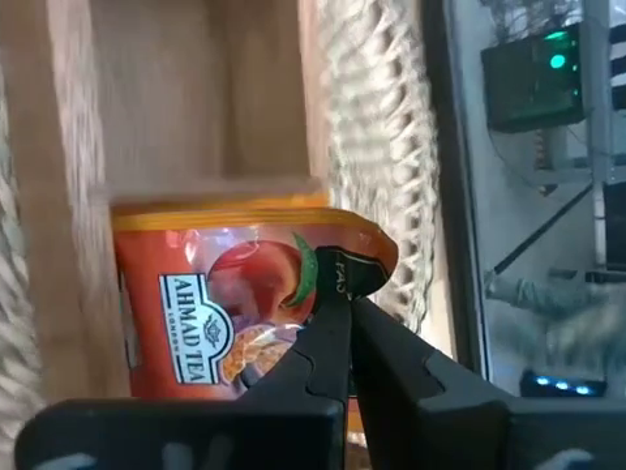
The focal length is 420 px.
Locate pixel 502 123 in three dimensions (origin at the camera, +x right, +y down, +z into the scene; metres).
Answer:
(1.045, -0.614, 2.340)

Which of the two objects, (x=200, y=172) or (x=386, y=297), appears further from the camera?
(x=386, y=297)

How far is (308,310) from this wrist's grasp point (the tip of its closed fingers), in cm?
1.1

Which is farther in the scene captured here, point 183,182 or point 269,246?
point 183,182

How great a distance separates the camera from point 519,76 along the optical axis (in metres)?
2.23

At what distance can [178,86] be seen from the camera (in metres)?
0.15

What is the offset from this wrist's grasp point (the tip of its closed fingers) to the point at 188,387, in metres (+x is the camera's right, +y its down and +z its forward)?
(-0.042, 0.021, 0.002)

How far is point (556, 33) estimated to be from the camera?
2.10 m

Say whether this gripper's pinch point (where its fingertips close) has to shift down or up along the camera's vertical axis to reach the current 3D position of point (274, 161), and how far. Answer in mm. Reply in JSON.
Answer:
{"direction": "up", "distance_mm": 44}

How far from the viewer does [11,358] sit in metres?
0.12

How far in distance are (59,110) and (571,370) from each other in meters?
3.58

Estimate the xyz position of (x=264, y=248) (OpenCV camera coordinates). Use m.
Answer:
(-0.012, 0.003, 0.107)

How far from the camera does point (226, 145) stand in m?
0.16

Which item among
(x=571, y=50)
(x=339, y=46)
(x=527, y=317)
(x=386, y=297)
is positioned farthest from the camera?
(x=527, y=317)

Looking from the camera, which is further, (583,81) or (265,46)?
(583,81)

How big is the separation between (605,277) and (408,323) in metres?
3.59

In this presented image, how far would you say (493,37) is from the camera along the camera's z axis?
2.38 m

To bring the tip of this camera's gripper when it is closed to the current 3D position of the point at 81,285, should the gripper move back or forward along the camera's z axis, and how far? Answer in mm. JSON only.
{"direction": "back", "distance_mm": 20}

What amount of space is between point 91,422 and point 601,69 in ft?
8.56

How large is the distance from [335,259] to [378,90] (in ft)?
0.56

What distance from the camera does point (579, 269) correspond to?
11.681 ft

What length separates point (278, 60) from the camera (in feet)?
0.44

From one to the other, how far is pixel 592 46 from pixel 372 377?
2552 millimetres

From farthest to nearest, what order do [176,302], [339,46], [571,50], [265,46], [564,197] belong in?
1. [564,197]
2. [571,50]
3. [339,46]
4. [265,46]
5. [176,302]

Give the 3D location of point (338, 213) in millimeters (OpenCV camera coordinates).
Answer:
(6, -5, 108)

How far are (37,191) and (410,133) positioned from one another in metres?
0.22

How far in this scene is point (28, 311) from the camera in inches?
4.81
